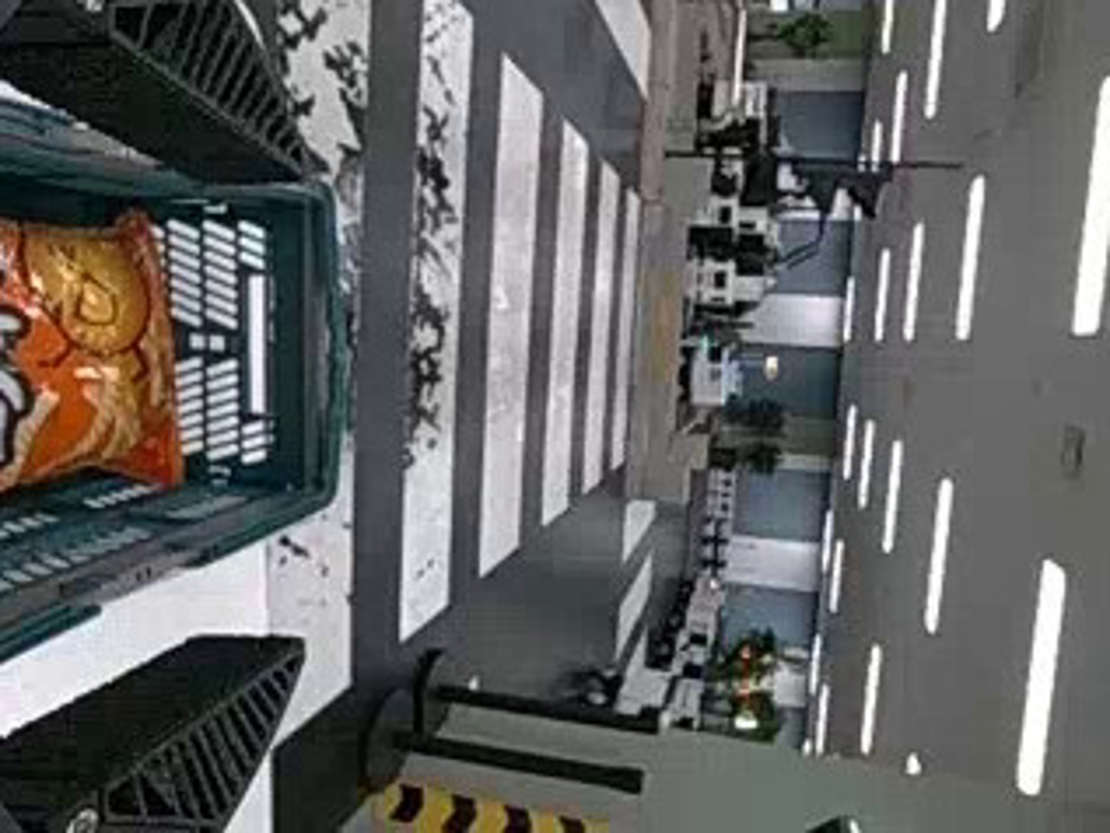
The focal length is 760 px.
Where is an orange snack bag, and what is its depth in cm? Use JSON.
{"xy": [68, 330], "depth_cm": 39.2}
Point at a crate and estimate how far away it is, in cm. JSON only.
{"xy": [82, 537], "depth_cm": 38.4}
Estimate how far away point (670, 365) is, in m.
7.639
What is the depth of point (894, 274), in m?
9.543
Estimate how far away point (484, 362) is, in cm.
321.1
